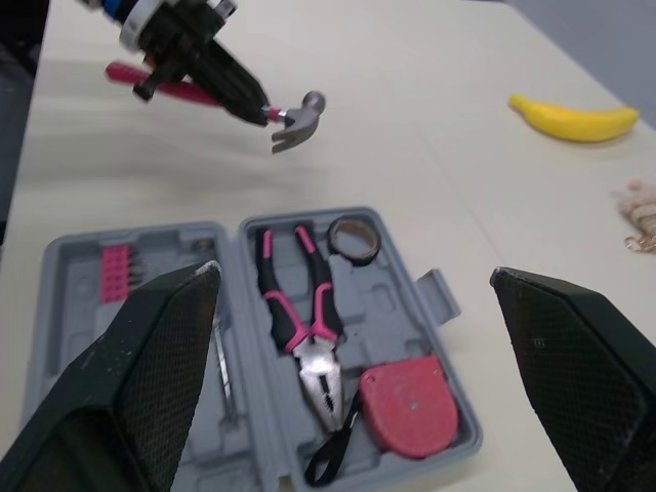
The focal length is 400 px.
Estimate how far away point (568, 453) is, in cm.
7.3
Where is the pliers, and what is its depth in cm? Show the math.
Location: (311, 343)
Opposite edges: (273, 336), (340, 320)
Apparent size = sqrt((340 - 273)**2 + (336 - 320)**2) = 69 px
Real size ~ 4.6 cm
Depth = focal length * real size / apparent size = 400 * 4.6 / 69 = 26.7 cm
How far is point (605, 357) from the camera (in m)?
0.06
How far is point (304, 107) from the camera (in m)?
0.34
